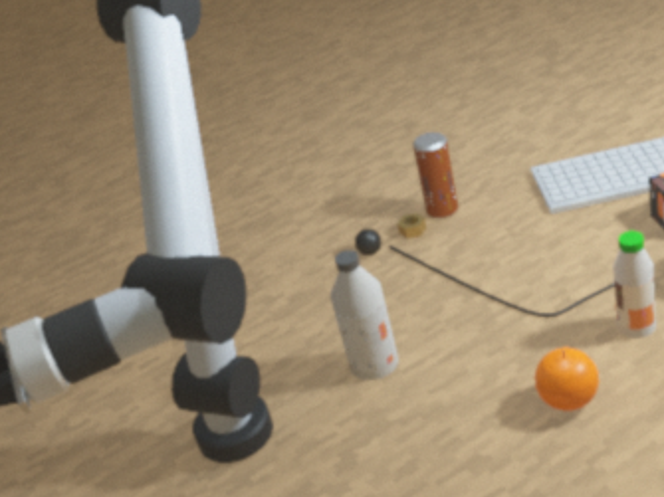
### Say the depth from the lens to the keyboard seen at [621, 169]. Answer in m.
Close to 1.55 m.

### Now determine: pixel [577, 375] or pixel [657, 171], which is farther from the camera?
Pixel [657, 171] is further away.

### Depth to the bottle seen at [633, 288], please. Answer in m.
I'd say 1.21 m.

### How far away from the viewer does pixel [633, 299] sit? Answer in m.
Around 1.22 m.

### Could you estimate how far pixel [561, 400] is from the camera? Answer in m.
Maybe 1.15 m.

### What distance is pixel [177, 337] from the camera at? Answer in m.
The camera is 0.86 m from pixel [177, 337].

